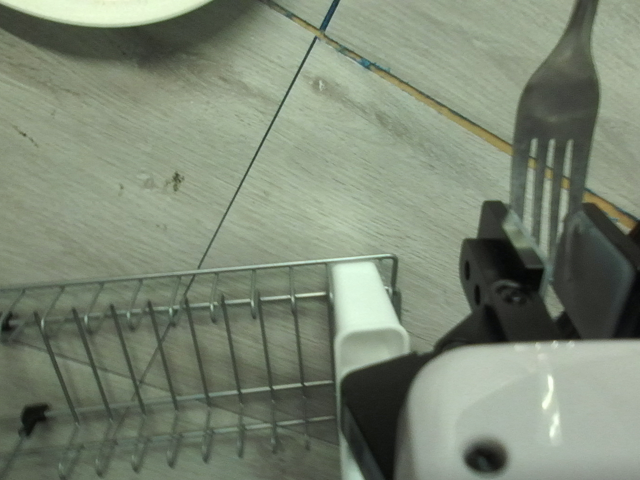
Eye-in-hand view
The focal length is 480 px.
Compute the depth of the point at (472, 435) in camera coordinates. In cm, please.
roughly 6.7 cm
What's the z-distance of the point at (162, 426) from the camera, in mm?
roughly 427 mm
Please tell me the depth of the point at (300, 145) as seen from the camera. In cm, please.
roughly 33.3 cm
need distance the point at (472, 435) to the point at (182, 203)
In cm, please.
roughly 30.6 cm
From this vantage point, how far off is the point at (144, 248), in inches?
roughly 14.1 in
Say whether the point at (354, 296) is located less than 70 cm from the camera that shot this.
yep
